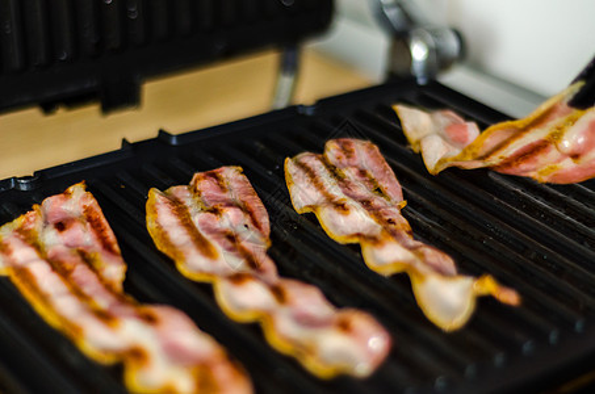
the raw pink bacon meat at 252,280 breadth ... 50 mm
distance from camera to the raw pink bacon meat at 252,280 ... 577 mm
